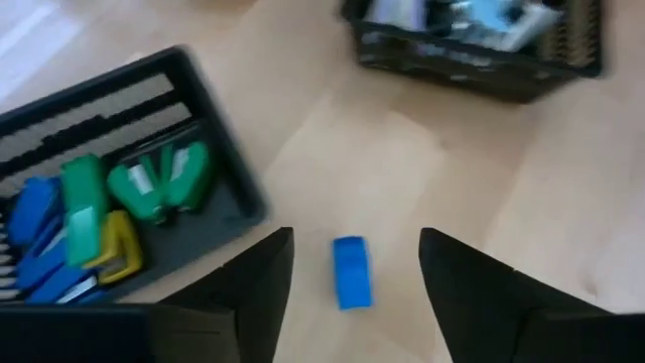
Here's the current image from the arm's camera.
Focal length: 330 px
Query: Is the blue stapler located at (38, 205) farther from the right or left edge of the photo? Return JSON.
Result: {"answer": "right"}
Query: Would cropping away the right half of the photo leave the blue stapler in it? Return JSON.
Result: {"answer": "yes"}
